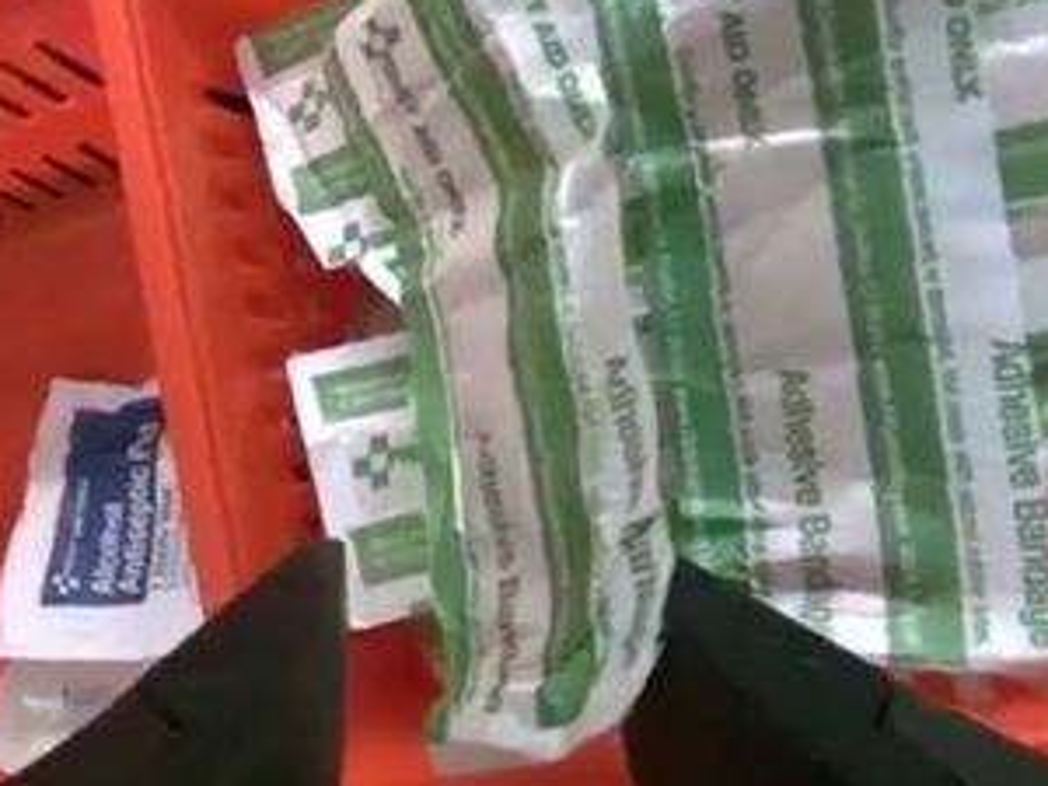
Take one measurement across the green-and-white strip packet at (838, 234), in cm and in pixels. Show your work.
True size ≈ 3.4 cm
Endpoints: (639, 266), (1001, 209)
Apparent size = √((1001 − 639)² + (266 − 209)²) = 366 px
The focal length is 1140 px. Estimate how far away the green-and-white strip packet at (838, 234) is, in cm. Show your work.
Depth = focal length × true size ÷ apparent size = 1140 × 3.4 ÷ 366 = 10.6 cm
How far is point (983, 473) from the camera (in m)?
0.110
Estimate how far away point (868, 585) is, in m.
0.114
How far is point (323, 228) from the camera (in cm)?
13.6
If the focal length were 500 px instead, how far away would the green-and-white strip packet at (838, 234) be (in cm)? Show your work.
Depth = focal length × true size ÷ apparent size = 500 × 3.4 ÷ 366 = 4.6 cm
